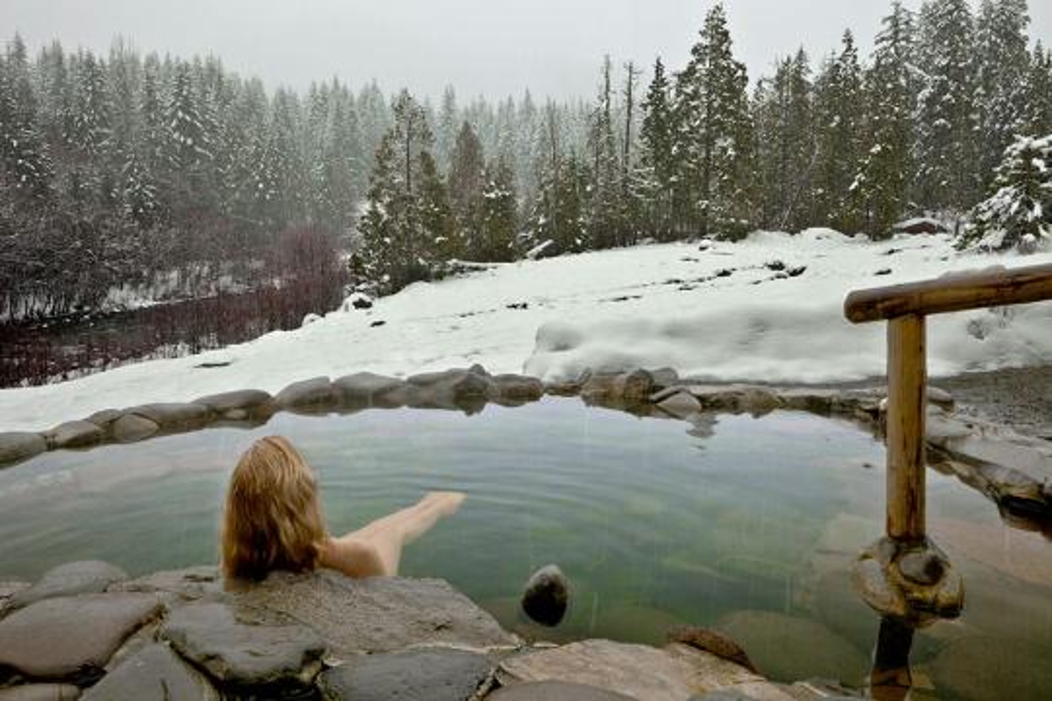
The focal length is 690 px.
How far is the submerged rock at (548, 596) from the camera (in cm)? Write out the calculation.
Endpoints: (548, 564), (548, 627)
True span ≈ 32.0 cm
Span in pixels = 627 − 564 = 63 px
Depth = focal length × true span / span in pixels = 690 × 32.0 / 63 = 350.5 cm
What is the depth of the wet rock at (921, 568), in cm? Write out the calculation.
Endpoints: (897, 566), (946, 566)
True span ≈ 24.4 cm
Span in pixels = 946 − 897 = 49 px
Depth = focal length × true span / span in pixels = 690 × 24.4 / 49 = 343.6 cm
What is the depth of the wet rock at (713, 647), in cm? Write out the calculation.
Endpoints: (670, 636), (756, 670)
True span ≈ 40.1 cm
Span in pixels = √((756 − 670)² + (670 − 636)²) = 92 px
Depth = focal length × true span / span in pixels = 690 × 40.1 / 92 = 300.8 cm
